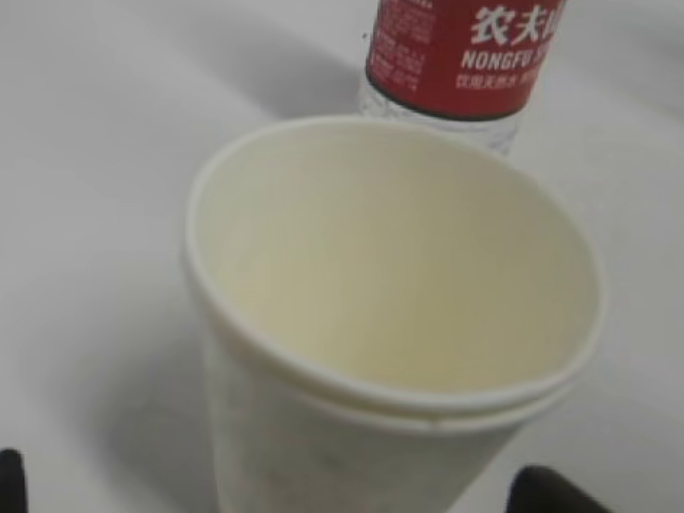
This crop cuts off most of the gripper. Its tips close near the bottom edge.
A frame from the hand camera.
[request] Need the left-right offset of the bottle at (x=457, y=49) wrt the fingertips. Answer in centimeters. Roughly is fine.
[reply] Maybe 6 centimeters to the right.
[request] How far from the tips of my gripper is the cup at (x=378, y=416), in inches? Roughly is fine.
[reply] Close to 1 inch.
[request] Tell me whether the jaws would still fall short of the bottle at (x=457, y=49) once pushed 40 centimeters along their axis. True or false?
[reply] false
